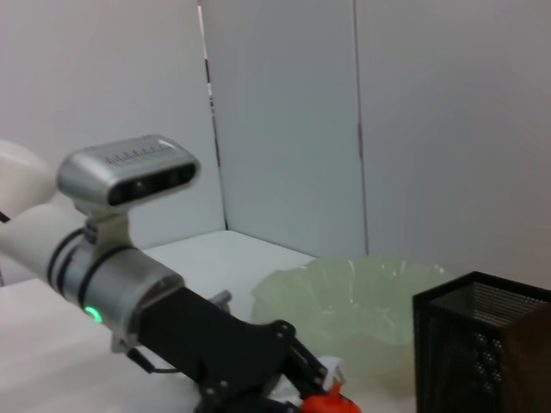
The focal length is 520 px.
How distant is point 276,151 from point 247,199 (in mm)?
146

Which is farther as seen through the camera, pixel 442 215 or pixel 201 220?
pixel 201 220

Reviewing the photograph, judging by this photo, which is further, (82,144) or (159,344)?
(82,144)

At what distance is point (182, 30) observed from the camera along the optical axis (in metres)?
0.931

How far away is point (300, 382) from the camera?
35.1 centimetres

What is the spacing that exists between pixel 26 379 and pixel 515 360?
1.508 feet

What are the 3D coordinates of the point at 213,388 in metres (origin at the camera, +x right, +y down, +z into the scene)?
(-0.040, 0.108, 0.315)

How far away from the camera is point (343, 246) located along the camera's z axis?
2.478 feet

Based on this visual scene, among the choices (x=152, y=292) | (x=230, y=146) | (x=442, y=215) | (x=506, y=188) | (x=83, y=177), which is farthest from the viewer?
(x=230, y=146)

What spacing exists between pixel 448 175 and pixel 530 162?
9.4 centimetres

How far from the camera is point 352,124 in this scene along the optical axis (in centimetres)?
68.4

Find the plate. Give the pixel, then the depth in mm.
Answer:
[362,297], 608 mm

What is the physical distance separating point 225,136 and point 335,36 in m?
0.350

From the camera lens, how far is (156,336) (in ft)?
1.167

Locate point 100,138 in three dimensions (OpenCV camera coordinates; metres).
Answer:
(-0.305, -0.117, 0.884)

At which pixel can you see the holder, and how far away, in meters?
(482, 345), 0.328 meters

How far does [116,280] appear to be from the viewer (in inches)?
14.64

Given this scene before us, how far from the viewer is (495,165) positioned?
53.0cm

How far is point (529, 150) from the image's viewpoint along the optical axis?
49.8 cm
